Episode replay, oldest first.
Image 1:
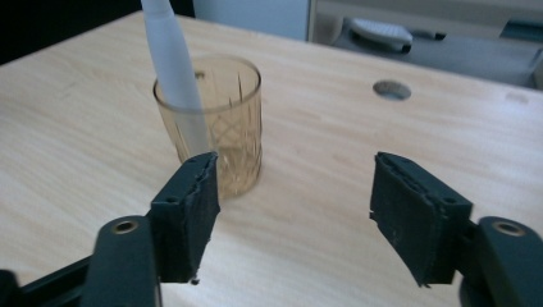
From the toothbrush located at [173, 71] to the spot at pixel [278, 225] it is 14.1 cm.
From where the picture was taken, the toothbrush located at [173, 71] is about 17.5 cm away.
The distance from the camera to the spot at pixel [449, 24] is 114.7 cm.
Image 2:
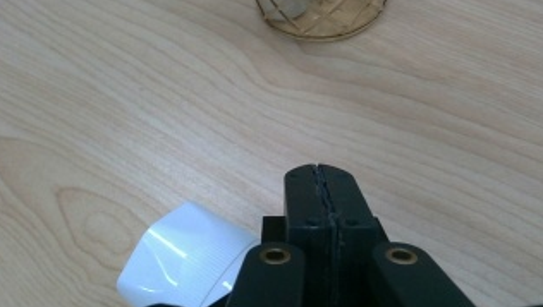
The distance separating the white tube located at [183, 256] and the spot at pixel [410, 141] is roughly 10.2 cm.
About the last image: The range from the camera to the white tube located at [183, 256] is 9.7 cm.
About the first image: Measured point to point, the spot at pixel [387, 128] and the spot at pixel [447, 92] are 12.5 cm apart.
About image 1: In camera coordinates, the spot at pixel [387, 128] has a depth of 31.5 cm.
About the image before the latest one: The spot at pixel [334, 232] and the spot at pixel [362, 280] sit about 4.1 cm from each other.
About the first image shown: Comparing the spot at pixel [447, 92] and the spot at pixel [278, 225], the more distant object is the spot at pixel [447, 92].
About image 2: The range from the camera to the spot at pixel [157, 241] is 10.3 cm.
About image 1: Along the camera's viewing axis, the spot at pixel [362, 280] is 19.8 cm out.
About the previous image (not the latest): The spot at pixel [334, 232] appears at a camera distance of 22.5 cm.
